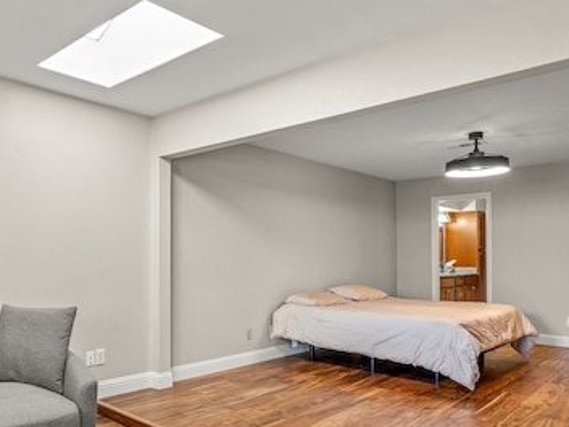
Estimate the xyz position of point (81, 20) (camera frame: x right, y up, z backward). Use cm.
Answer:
(-107, 101, -262)

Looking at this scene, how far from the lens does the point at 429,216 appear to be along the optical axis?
7317 millimetres

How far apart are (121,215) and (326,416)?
2.27 meters

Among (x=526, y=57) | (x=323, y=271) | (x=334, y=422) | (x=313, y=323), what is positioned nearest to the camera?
(x=526, y=57)

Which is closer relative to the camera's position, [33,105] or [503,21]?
[503,21]

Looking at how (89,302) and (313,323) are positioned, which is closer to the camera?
(89,302)

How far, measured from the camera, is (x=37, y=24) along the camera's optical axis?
2655 millimetres

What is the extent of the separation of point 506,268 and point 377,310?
100 inches

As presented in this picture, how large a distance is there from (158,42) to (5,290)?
6.44 ft

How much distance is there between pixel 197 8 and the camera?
8.31 feet

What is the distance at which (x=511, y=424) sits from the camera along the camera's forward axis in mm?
3232

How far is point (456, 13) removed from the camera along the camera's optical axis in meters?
2.62

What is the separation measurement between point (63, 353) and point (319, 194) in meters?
3.96

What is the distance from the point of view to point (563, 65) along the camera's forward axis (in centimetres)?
237

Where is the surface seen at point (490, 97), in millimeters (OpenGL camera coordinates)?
(1516, 842, -3821)

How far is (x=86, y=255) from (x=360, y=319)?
257 centimetres

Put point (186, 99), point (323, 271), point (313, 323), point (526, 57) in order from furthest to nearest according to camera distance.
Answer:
point (323, 271)
point (313, 323)
point (186, 99)
point (526, 57)

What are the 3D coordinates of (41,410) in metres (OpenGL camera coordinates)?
(-1.22, -0.99, -2.30)

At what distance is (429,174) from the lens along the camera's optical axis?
7061mm

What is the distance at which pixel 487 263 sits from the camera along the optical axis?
269 inches

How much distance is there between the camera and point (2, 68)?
3198 millimetres

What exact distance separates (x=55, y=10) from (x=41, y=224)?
159 centimetres

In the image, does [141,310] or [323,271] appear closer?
[141,310]
